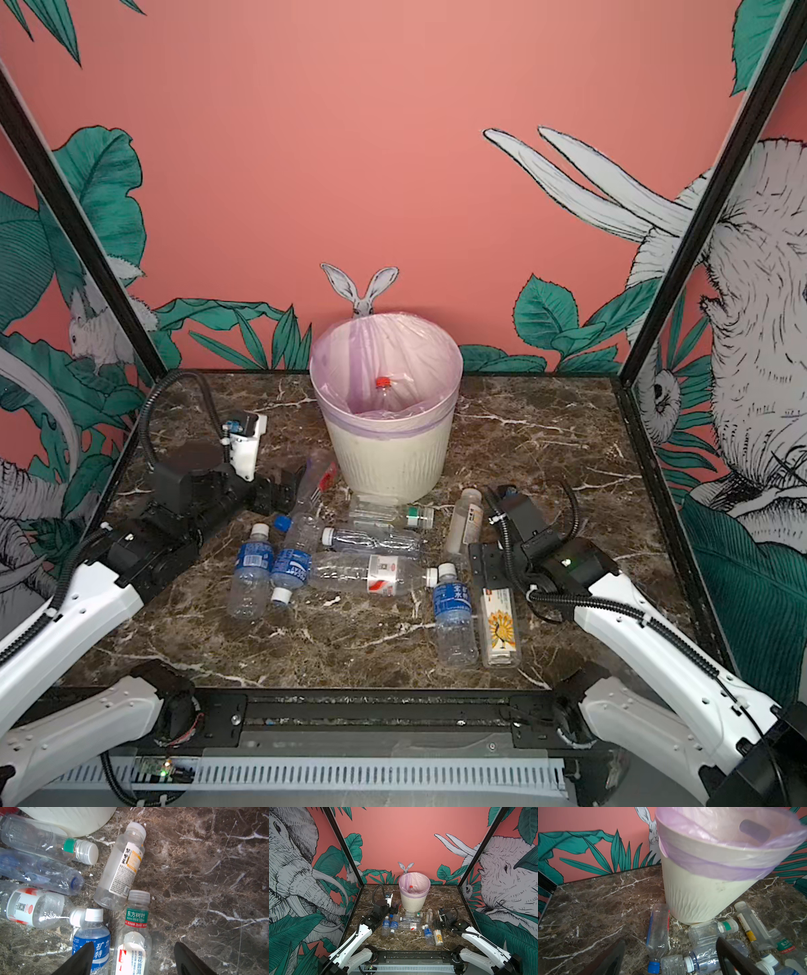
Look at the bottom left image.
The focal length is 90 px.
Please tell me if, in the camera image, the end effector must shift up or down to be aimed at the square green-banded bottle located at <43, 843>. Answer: Seen from the hand camera, aiming at the square green-banded bottle located at <43, 843> calls for a shift up.
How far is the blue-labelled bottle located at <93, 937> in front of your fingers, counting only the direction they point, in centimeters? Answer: The forward offset of the blue-labelled bottle located at <93, 937> from the gripper's fingertips along the approach axis is 4.5 cm.
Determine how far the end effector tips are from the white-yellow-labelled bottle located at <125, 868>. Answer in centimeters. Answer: The Euclidean distance from the gripper fingertips to the white-yellow-labelled bottle located at <125, 868> is 10.9 cm.
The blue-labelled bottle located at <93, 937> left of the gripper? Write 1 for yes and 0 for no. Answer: 1
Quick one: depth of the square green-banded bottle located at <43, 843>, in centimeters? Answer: Seen from the camera, the square green-banded bottle located at <43, 843> lies at a depth of 16.7 cm.
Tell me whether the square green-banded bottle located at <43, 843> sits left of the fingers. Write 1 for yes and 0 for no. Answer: 1
